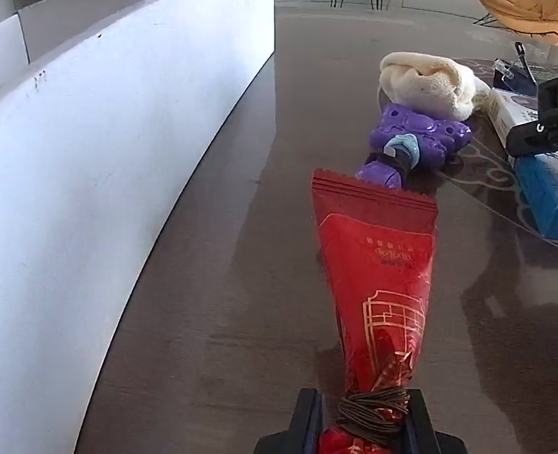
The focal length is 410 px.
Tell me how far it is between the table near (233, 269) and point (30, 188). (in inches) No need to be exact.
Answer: around 4 in
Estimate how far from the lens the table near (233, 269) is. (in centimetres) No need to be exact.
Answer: around 17 cm
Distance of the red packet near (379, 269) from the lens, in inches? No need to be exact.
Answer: around 4 in
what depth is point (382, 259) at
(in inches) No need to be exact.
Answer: around 4 in
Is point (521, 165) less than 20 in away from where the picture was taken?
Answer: yep
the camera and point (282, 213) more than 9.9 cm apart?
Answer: yep
